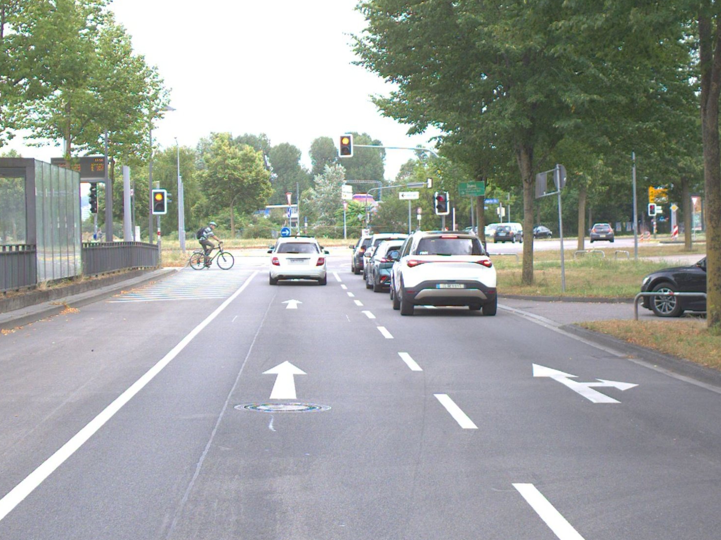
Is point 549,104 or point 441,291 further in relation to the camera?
point 549,104

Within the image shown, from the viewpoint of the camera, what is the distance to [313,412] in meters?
14.6

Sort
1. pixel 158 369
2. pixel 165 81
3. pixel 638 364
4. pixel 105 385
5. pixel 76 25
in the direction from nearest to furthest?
pixel 105 385, pixel 158 369, pixel 638 364, pixel 76 25, pixel 165 81

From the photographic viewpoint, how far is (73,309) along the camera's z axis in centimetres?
3267

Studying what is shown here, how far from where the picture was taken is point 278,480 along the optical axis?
1054 cm

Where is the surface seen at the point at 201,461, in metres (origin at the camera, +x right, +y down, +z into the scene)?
(-1.07, 1.28, 11.35)

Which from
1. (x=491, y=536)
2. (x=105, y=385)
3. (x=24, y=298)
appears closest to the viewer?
(x=491, y=536)

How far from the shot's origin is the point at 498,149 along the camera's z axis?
51268mm

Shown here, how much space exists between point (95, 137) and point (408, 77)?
334 inches

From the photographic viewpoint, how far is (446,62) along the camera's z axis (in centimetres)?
4386

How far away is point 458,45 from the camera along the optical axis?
43.5 metres

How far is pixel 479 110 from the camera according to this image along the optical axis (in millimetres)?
43474

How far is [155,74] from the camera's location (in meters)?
52.4

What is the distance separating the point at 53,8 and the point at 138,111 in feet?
37.7

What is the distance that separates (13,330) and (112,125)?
19.2 metres

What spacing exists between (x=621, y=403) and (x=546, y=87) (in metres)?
26.2

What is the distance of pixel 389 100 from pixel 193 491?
1708 inches

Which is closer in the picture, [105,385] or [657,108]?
[105,385]

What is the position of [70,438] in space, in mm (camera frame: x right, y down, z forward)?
(-2180, 1263, 12650)

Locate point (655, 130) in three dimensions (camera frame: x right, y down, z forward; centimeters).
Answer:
(748, -352, 4298)

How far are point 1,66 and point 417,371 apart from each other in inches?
632

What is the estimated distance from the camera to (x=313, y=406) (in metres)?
15.1

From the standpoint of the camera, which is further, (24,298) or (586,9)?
(24,298)
